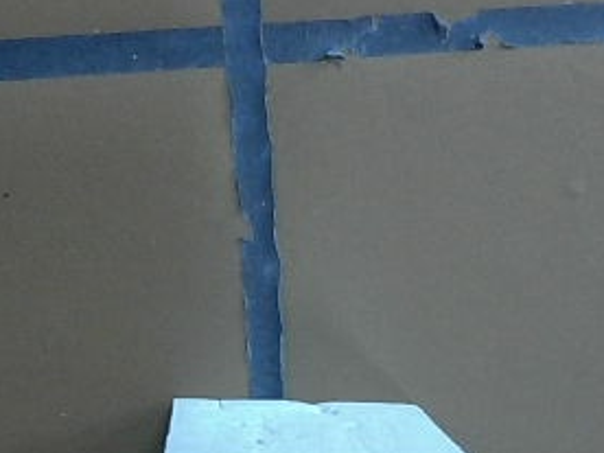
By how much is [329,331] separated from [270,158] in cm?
4.5

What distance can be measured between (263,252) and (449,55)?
67mm

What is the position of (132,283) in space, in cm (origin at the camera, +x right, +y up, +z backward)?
(-4.2, -1.4, -24.9)

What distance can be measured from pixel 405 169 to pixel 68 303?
8.9cm

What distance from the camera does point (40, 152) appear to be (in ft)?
0.808

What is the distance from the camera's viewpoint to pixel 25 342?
0.810ft

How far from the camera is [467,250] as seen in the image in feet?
0.837

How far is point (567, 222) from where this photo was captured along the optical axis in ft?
0.843

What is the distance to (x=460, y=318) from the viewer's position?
0.255 meters

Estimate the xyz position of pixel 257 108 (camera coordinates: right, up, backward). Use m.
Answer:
(-0.011, 0.029, -0.250)

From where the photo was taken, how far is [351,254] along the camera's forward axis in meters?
0.253

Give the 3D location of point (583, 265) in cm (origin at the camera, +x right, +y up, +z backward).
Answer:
(7.1, -1.0, -25.8)

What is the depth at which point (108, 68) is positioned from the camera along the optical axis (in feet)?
0.811

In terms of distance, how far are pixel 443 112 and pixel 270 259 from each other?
5.6cm

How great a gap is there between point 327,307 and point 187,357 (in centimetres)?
3.7

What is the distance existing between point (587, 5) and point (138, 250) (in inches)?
4.97

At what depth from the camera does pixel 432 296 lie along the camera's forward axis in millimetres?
255

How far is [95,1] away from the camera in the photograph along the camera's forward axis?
0.246 metres
